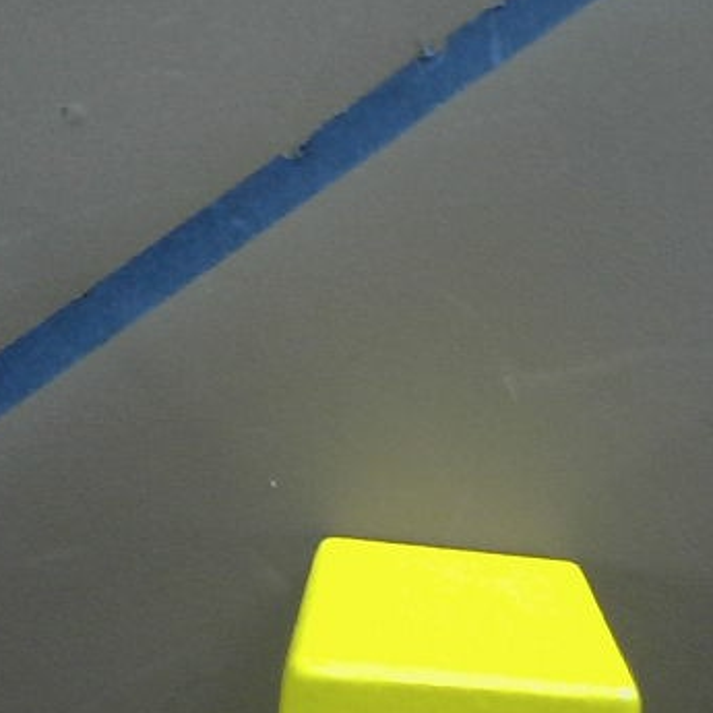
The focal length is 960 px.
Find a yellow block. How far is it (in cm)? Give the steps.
Position in the image: (422, 641)
Opposite edges: (294, 636), (610, 636)
Size in the image = 610 - 294 = 316 px
True size ≈ 4.7 cm
Distance from the camera = focal length × true size / size in the image = 960 × 4.7 / 316 = 14.3 cm
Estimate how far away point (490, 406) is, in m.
0.178
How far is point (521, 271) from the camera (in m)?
0.177
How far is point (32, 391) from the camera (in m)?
0.177
